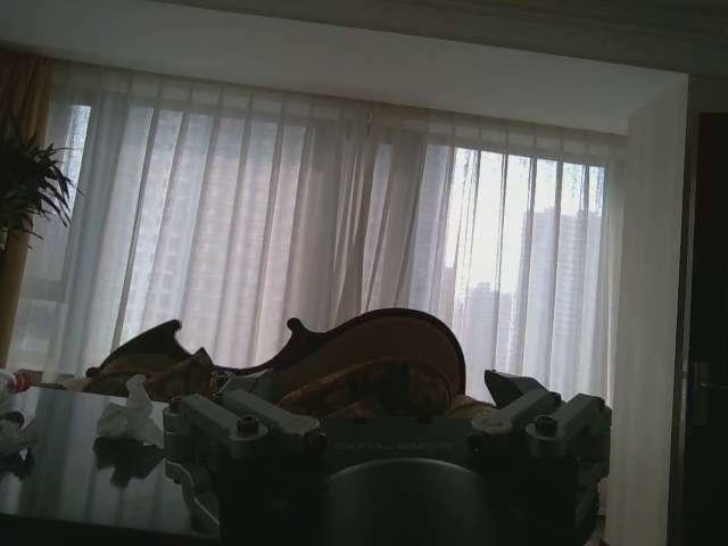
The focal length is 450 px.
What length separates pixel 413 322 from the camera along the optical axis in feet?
6.574

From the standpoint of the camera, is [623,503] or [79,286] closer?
[623,503]

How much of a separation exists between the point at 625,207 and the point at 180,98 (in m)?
2.590

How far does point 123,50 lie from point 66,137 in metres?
0.724

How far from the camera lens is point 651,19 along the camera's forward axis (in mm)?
1864

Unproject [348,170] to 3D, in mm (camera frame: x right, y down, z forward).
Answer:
(-66, -648, 2705)

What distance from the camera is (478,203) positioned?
2.736 m

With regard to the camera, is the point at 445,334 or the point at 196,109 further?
the point at 196,109

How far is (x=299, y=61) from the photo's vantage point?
2.214 meters

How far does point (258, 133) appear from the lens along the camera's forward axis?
270.3cm

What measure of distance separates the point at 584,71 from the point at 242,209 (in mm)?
1902

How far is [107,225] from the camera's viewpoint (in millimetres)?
2619

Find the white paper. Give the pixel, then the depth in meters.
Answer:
(129, 415), 0.577 meters

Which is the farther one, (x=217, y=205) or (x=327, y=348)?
(x=217, y=205)

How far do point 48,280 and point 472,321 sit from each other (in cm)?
251.0

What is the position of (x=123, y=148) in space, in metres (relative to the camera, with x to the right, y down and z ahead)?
(-1.426, -0.776, 2.667)

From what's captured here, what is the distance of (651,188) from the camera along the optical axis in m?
2.036

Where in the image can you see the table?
(68, 484)

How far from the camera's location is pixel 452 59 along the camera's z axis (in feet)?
6.589
